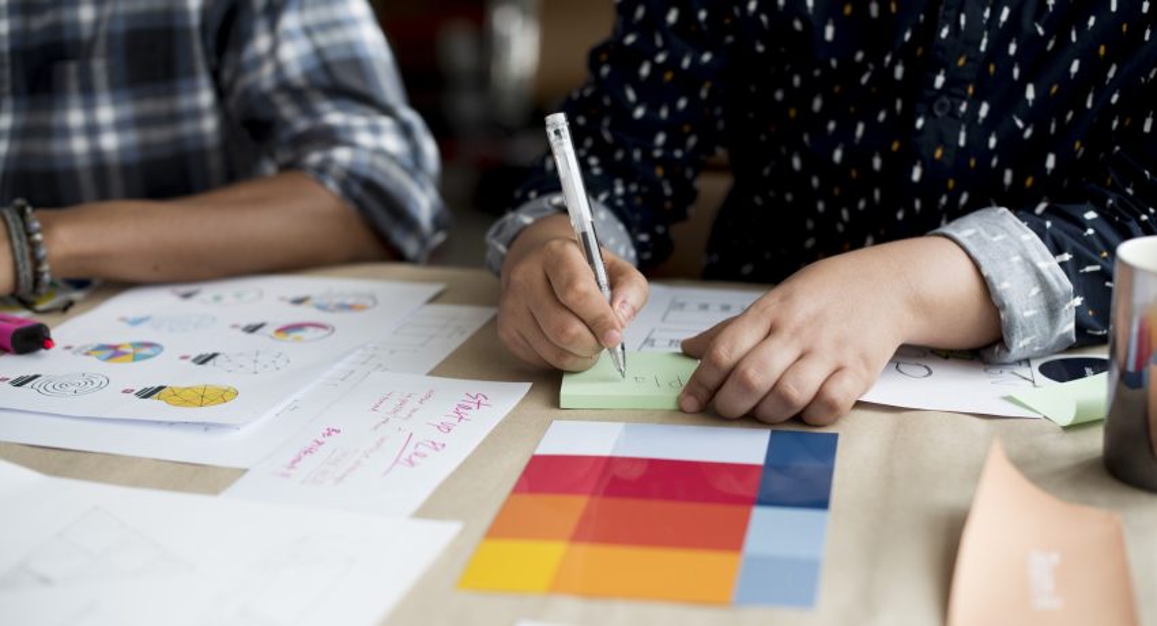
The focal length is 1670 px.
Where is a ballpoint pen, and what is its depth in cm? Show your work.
Pixel: (579, 211)
Opposite edges: (554, 113), (625, 377)
Size in pixels = √((625 − 554)² + (377 − 113)²) = 273 px
Physical size ≈ 14.3 cm
Depth = focal length × physical size ÷ size in pixels = 1670 × 14.3 ÷ 273 = 87.5 cm
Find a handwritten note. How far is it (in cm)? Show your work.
Pixel: (383, 442)
Opposite edges: (225, 494), (530, 385)
Size in pixels = √((530 − 225)² + (494 − 385)²) = 324 px
Physical size ≈ 15.8 cm
Depth = focal length × physical size ÷ size in pixels = 1670 × 15.8 ÷ 324 = 81.4 cm
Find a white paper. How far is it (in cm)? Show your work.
Pixel: (890, 387)
Opposite edges: (645, 309), (1037, 415)
Size in pixels = √((1037 − 645)² + (415 − 309)²) = 406 px
Physical size ≈ 21.5 cm
Depth = focal length × physical size ÷ size in pixels = 1670 × 21.5 ÷ 406 = 88.4 cm
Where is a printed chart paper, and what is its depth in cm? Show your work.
Pixel: (663, 515)
Opposite edges: (486, 534), (826, 504)
Size in pixels = √((826 − 486)² + (534 − 504)²) = 341 px
Physical size ≈ 15.1 cm
Depth = focal length × physical size ÷ size in pixels = 1670 × 15.1 ÷ 341 = 74.0 cm
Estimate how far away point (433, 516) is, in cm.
74.7
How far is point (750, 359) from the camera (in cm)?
82.3
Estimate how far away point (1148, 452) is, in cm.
73.8
